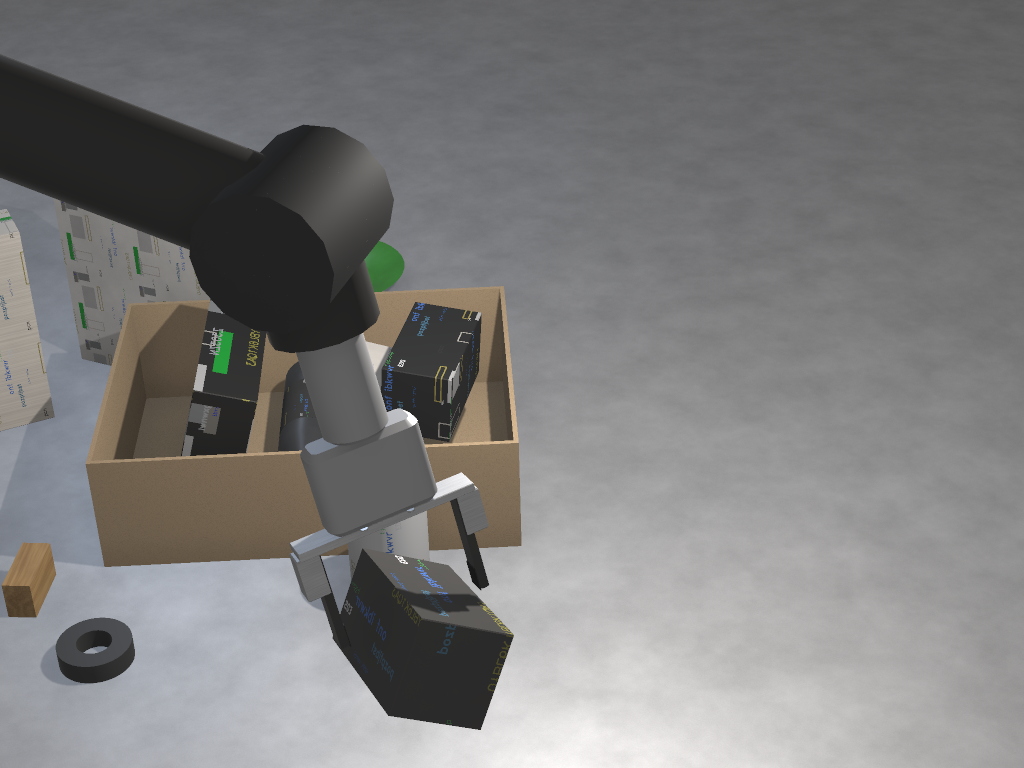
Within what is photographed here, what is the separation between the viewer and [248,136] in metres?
2.56

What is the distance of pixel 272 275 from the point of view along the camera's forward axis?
109.5 centimetres

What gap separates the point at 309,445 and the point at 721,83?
1.63 m

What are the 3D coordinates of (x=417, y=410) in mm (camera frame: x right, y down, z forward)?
(-91, 26, 1746)

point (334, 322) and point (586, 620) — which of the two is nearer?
point (334, 322)

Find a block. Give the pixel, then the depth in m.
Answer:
(29,580), 1.653 m

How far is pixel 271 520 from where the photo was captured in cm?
170.8

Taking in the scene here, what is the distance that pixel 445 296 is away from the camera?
6.320 ft

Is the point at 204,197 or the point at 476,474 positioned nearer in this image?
the point at 204,197

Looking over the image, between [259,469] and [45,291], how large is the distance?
2.112ft

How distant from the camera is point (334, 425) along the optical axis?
116.8 cm

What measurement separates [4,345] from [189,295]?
0.20 metres

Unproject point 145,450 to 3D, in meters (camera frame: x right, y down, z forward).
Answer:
(-0.384, 0.070, 1.889)

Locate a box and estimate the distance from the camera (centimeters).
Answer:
(433, 367), 173.4 centimeters

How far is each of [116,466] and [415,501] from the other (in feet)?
1.80

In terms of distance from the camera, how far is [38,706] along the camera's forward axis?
1.56 meters

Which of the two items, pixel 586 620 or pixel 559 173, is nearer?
pixel 586 620

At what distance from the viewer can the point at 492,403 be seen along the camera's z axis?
1.95 metres

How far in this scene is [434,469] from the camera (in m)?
1.69
